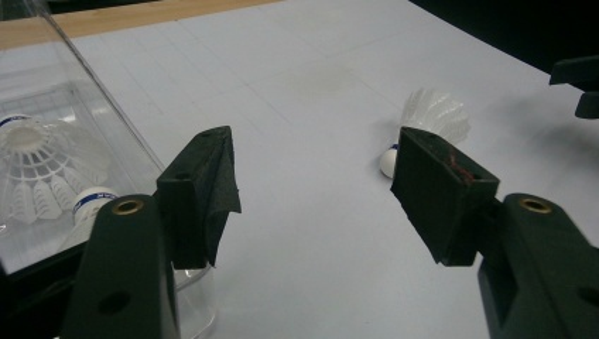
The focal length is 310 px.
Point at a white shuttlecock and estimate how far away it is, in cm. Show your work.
Position in the image: (55, 160)
Endpoints: (55, 122), (55, 218)
Size in pixels = 218 - 122 = 96 px
Actual size ~ 6.3 cm
Depth = focal length * actual size / size in pixels = 310 * 6.3 / 96 = 20.3 cm
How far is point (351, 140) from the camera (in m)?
0.287
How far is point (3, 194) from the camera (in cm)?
19.4
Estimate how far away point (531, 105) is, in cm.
38.6
